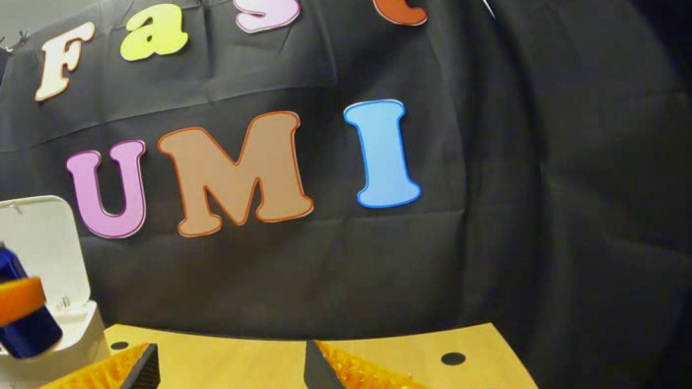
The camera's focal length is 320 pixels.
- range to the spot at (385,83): 785 millimeters
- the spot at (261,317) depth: 763 millimeters
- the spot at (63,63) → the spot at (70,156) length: 385 millimeters
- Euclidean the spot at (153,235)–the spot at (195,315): 281 millimeters
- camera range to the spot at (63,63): 676 millimeters
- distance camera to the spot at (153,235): 748 millimeters
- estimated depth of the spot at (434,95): 790 millimeters
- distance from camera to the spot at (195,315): 754 millimeters
